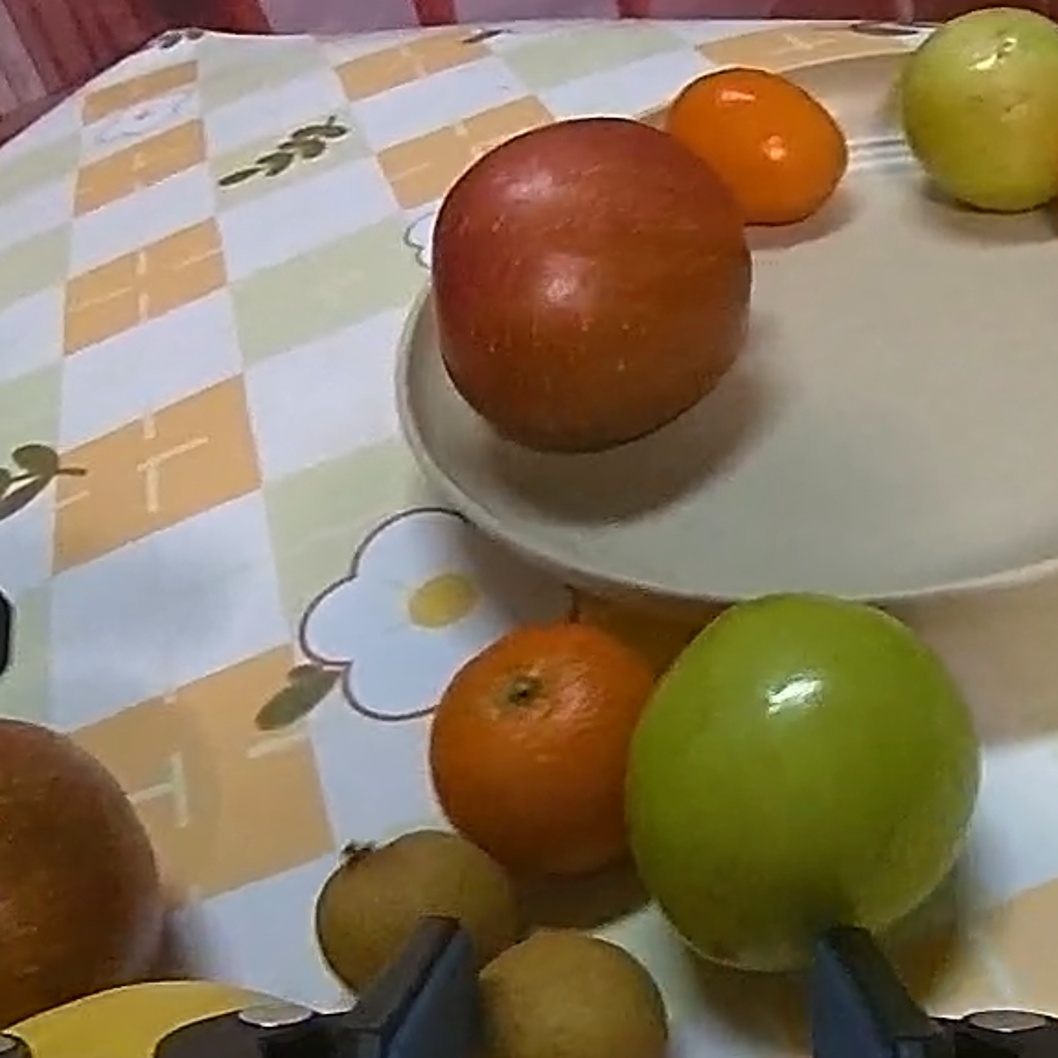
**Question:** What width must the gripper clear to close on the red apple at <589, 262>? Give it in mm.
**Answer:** approximately 60 millimetres

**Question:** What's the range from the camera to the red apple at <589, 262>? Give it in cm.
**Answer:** approximately 24.2 centimetres

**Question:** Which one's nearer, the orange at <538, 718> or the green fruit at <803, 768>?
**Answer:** the green fruit

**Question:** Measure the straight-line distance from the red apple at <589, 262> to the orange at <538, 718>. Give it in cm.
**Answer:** approximately 9.2 centimetres

